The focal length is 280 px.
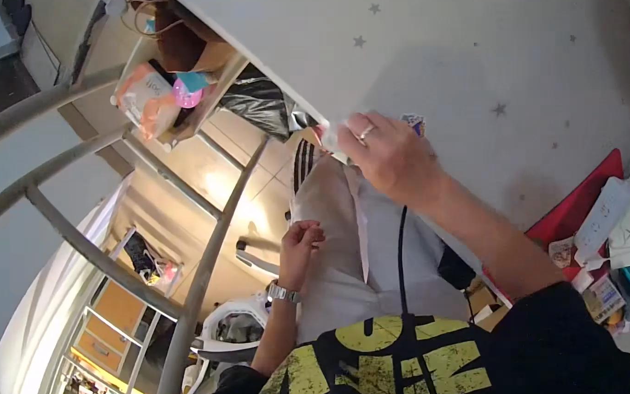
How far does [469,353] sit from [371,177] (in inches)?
8.14

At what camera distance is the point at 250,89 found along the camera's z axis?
677mm

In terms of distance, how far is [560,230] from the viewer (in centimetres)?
40.3

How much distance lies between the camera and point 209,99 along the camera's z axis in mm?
547

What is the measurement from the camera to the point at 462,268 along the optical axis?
500 mm

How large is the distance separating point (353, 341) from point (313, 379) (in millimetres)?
90

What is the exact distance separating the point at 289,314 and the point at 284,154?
79.7 cm

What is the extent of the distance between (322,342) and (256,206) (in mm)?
1074

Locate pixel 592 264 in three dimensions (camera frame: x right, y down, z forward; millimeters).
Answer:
(603, 153, 385)

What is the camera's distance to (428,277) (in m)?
0.519

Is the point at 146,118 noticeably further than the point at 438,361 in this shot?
Yes

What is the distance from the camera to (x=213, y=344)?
872mm

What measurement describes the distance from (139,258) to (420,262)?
1613 millimetres

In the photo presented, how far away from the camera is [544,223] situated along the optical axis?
400mm

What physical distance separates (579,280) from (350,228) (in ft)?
2.034

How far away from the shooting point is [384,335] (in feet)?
0.941

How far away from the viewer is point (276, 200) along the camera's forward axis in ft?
4.225

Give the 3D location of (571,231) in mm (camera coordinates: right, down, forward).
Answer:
(519, 72, 401)

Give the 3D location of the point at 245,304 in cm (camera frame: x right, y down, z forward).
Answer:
(-27.2, 40.2, 100.3)
